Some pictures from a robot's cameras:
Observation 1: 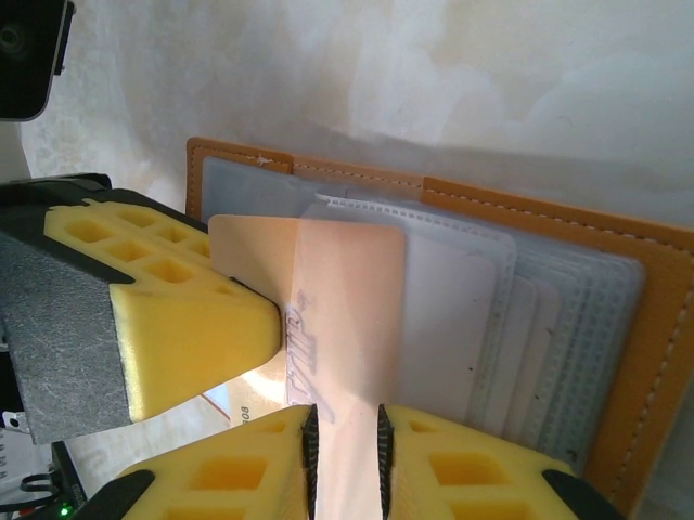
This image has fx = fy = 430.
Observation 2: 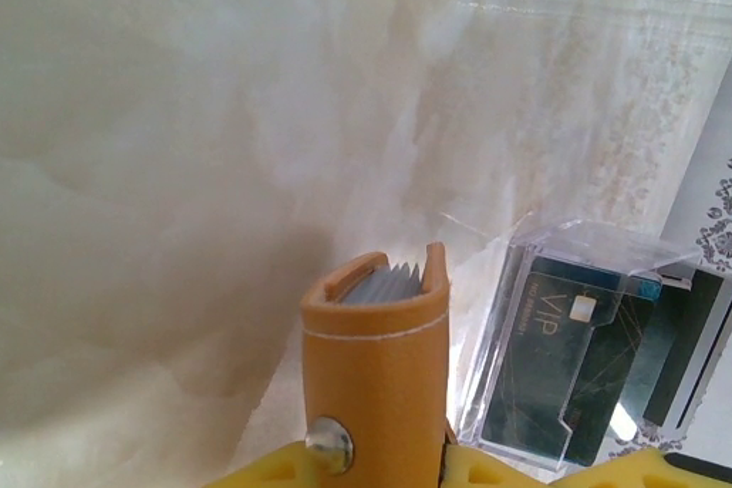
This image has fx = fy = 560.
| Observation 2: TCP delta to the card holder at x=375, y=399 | 0.1 cm to the left, 3.2 cm up, 2.0 cm back. |
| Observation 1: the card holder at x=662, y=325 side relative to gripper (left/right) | Right. |
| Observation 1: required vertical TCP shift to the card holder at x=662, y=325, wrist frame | 3.5 cm up. |
